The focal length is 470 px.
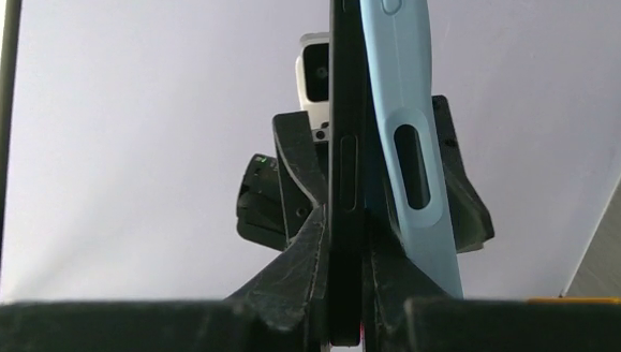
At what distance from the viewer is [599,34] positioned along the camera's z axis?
2.110 feet

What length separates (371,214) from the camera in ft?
0.371

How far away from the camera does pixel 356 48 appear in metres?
0.101

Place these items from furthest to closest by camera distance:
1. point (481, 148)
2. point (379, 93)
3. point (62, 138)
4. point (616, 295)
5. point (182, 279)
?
point (182, 279), point (62, 138), point (481, 148), point (616, 295), point (379, 93)

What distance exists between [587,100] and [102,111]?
769 millimetres

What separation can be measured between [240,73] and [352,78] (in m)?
0.656

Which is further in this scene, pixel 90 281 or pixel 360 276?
pixel 90 281

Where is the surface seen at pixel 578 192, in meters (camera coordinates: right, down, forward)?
(0.438, 0.027, 0.715)

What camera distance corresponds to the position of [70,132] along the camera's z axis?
2.625 feet

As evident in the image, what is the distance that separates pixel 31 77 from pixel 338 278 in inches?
32.72

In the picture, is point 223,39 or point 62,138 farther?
point 62,138

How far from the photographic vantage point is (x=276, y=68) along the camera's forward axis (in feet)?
2.372

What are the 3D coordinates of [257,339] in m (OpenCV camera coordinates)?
(-0.005, 0.015, 0.044)

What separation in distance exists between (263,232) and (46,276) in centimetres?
68.5

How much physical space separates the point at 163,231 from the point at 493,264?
57.4cm

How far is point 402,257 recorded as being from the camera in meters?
0.100

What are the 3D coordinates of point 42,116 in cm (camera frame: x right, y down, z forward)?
(-43.5, -9.8, 79.8)

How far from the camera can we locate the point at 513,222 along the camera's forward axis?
2.443 ft

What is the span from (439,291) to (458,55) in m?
0.664

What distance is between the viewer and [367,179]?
0.354 feet

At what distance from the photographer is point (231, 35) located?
718mm

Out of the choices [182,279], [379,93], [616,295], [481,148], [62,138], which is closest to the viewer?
[379,93]
